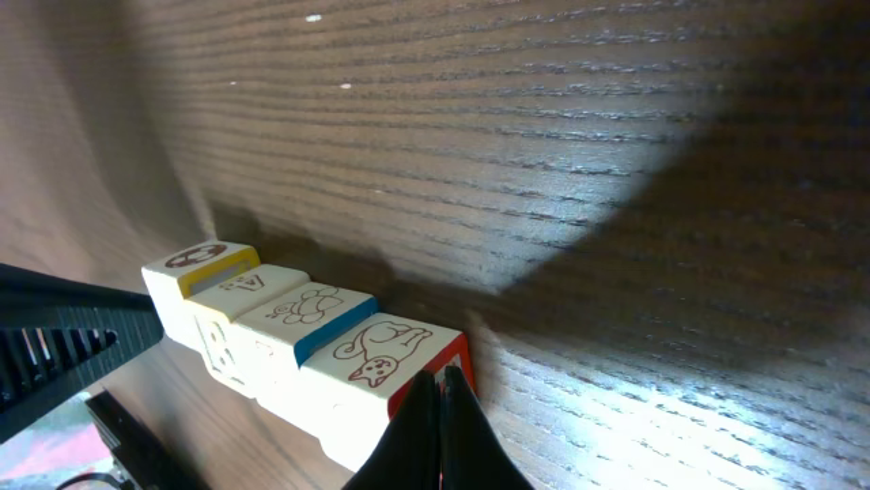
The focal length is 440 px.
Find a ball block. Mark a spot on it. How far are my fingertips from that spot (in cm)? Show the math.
Where the fingertips would meet: pixel (430, 405), depth ≈ 9.5 cm
Ball block: pixel (358, 373), depth ≈ 10.0 cm
Forward = object depth − fingertip depth = 10.0 − 9.5 = 0.5 cm
Right of the fingertips ≈ -1.6 cm
Down from the fingertips ≈ -0.5 cm
Distance = √(forward² + right² + down²) = √(0.5² + (-1.6)² + (-0.5)²) = 1.7 cm
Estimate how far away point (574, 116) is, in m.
0.08
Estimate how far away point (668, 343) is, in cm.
7.9
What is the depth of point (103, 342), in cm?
16.4
